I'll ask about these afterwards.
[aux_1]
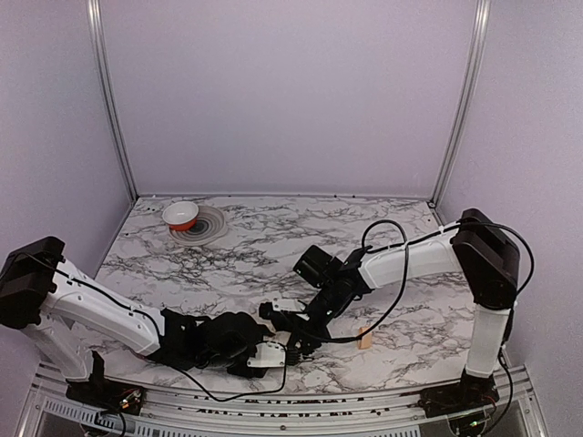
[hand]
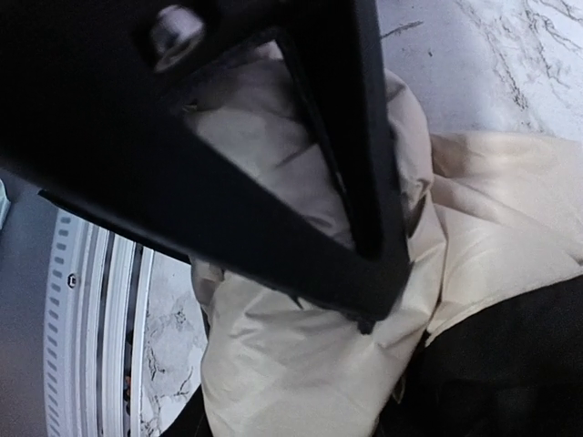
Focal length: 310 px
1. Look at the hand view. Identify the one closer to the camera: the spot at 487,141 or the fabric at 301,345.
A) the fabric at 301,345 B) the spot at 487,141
A
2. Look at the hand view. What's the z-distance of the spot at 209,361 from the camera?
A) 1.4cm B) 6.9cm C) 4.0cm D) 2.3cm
B
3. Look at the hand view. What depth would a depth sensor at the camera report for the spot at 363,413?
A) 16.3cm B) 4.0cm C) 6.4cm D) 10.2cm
C
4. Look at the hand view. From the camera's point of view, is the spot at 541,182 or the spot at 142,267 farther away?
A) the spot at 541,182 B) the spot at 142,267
B
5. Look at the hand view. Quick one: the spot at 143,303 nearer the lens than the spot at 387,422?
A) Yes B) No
B
